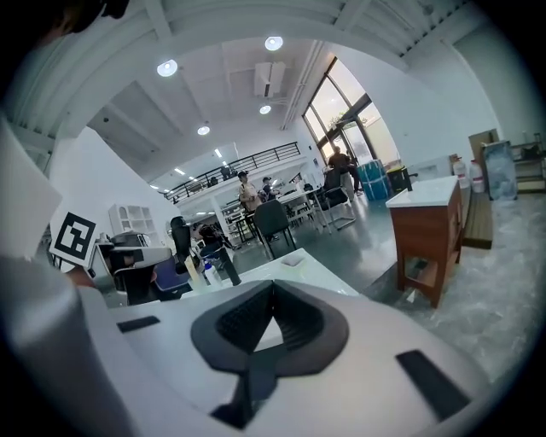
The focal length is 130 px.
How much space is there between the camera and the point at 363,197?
3.18 metres

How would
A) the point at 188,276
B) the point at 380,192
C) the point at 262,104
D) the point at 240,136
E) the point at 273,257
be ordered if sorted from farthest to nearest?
the point at 240,136 → the point at 262,104 → the point at 380,192 → the point at 273,257 → the point at 188,276

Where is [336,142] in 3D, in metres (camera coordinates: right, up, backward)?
(2.315, 2.692, -4.046)

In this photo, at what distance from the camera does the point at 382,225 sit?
1.32 metres

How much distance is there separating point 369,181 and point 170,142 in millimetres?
7745

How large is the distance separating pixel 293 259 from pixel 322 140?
212.37 inches

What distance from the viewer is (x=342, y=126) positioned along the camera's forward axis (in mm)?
3319

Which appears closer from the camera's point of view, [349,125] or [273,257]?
[273,257]

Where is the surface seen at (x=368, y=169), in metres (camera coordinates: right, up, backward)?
(2.063, 1.031, -2.337)

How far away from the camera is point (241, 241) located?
11.731 feet

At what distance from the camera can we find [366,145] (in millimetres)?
3019

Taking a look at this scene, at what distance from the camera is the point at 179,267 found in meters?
1.50

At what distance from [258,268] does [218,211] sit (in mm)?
5436

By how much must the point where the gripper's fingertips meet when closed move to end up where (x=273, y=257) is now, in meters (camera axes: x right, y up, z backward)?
(0.016, -0.501, -1.620)

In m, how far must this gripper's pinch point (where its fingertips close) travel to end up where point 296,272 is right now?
0.37

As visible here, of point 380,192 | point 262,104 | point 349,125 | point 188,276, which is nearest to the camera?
point 188,276

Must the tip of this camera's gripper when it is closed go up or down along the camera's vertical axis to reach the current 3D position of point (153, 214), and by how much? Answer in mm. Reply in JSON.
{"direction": "up", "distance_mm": 109}

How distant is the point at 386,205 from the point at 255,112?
652.8cm

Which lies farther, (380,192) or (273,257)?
(380,192)

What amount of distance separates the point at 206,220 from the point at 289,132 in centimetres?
631.3

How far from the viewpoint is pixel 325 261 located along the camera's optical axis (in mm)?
1216

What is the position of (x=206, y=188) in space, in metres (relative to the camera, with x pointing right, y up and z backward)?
(-3.165, 1.368, -5.664)

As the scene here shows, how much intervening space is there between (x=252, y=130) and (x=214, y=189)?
3366 millimetres

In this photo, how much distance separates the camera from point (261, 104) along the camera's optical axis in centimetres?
455.8

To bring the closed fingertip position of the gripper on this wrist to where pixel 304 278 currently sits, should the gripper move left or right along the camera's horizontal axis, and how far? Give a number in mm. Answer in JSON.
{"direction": "right", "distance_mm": 106}

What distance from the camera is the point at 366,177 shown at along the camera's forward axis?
2443 millimetres
